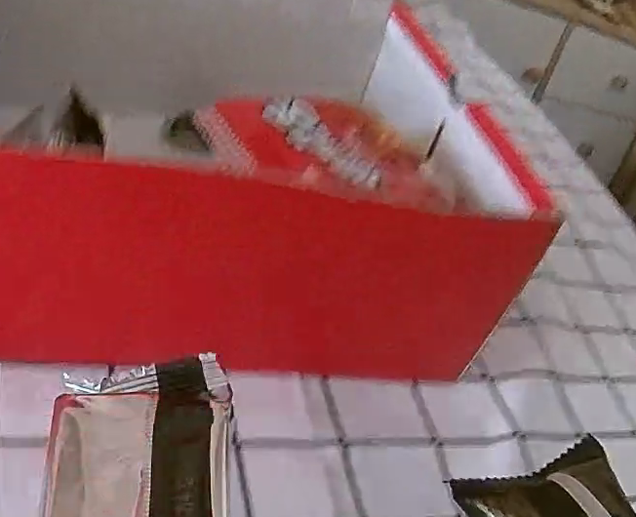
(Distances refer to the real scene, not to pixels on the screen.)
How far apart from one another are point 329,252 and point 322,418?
8.0 cm

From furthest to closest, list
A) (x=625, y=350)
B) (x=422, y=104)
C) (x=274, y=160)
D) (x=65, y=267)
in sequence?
(x=625, y=350) → (x=422, y=104) → (x=274, y=160) → (x=65, y=267)

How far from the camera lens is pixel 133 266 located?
0.774 feet

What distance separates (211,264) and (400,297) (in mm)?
77

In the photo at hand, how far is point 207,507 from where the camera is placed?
126 mm

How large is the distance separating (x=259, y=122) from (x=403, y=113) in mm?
122

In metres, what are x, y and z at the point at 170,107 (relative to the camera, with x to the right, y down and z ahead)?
(-0.084, -0.090, 0.420)

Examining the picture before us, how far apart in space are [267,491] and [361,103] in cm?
26.6

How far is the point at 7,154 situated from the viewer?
0.19m

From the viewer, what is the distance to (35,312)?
243 mm

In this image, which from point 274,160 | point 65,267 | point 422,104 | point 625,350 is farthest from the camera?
point 625,350

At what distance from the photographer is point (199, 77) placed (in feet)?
1.35

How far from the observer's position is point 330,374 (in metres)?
0.31

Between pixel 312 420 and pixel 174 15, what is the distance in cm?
23.3

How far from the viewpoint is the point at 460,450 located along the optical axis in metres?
0.31

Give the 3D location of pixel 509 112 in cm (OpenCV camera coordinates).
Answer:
(17.0, -12.8, 61.6)

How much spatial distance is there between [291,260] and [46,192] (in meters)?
0.09

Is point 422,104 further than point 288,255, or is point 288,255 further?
point 422,104

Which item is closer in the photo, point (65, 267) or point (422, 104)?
point (65, 267)

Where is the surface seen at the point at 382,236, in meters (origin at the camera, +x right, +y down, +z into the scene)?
(0.022, -0.008, 0.249)

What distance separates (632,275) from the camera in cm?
48.1

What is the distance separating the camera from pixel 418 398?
32.2 cm
